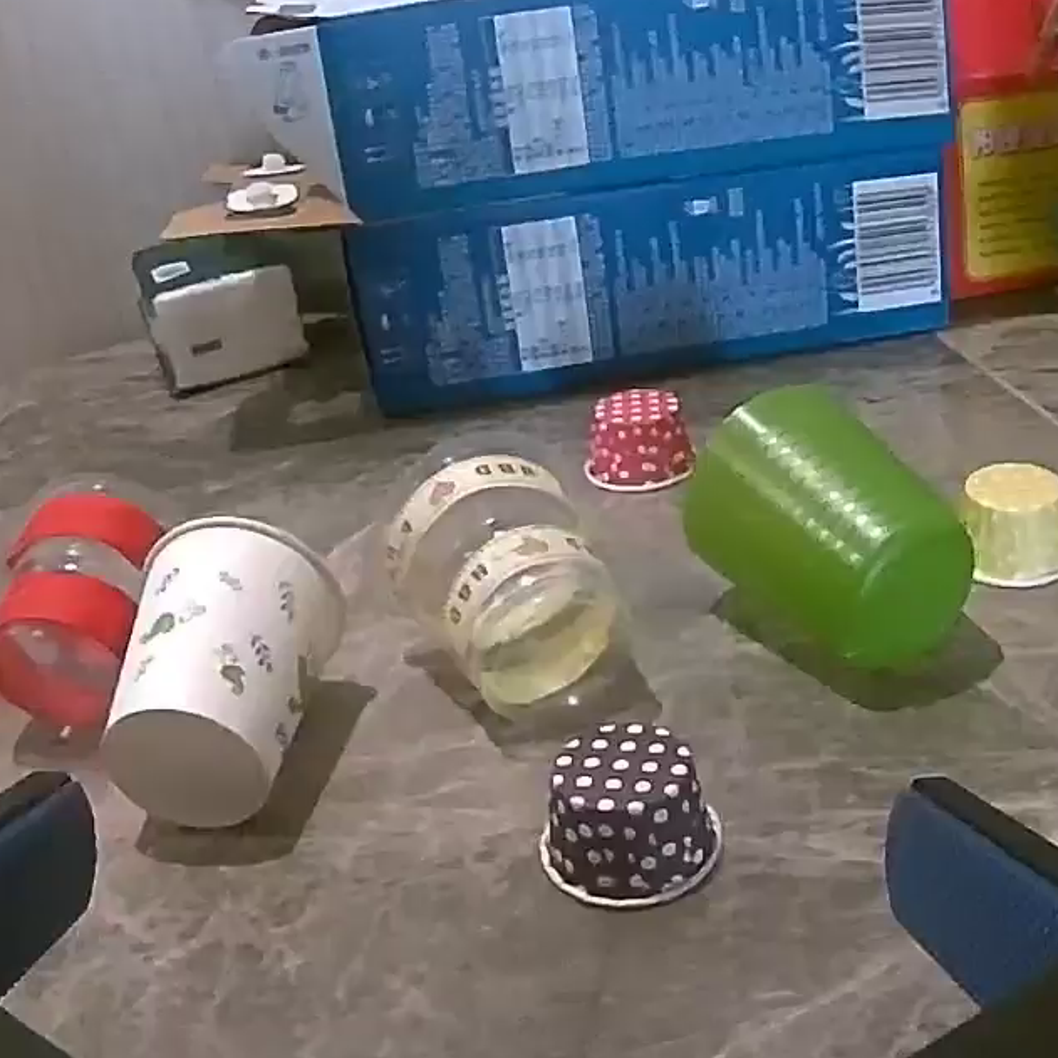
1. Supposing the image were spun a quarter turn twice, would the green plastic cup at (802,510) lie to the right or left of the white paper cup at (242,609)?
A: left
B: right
A: left
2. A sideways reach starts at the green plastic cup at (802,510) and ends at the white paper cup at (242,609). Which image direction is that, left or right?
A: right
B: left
B: left
